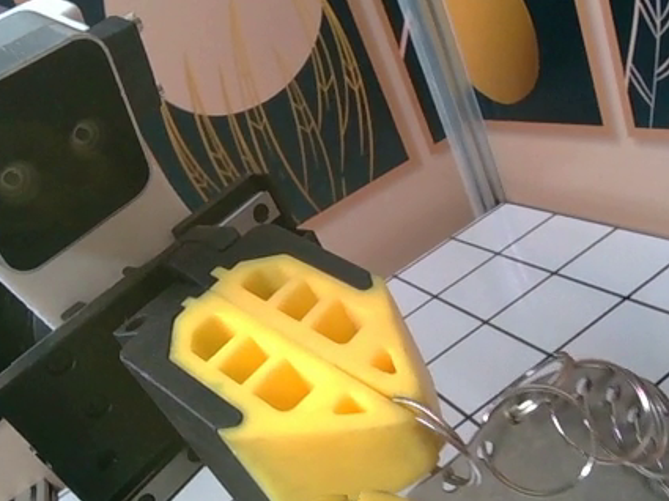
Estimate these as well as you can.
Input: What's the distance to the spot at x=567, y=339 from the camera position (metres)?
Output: The spot at x=567, y=339 sits about 0.586 m away.
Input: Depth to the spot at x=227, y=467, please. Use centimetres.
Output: About 13.4 cm.
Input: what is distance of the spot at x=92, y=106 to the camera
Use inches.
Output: I'd say 5.4 in.
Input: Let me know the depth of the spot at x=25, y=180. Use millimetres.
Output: About 131 mm.
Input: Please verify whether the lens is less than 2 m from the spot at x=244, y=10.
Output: Yes.
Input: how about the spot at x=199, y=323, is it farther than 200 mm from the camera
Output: No.
